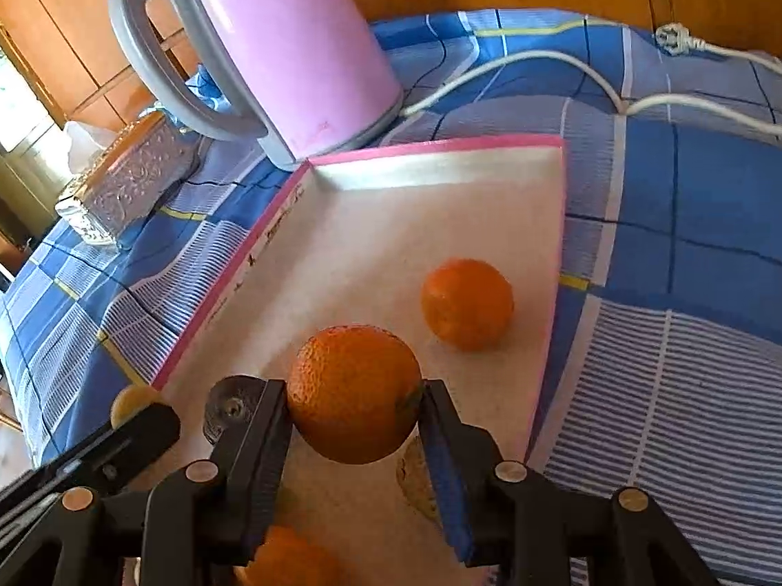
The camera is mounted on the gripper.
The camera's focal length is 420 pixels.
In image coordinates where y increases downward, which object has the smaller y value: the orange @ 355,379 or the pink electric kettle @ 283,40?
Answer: the pink electric kettle
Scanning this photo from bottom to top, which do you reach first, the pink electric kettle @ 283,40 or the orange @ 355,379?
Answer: the orange
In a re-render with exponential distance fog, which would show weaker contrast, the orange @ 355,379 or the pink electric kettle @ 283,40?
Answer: the pink electric kettle
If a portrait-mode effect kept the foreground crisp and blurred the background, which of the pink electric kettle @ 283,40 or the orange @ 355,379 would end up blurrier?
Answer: the pink electric kettle
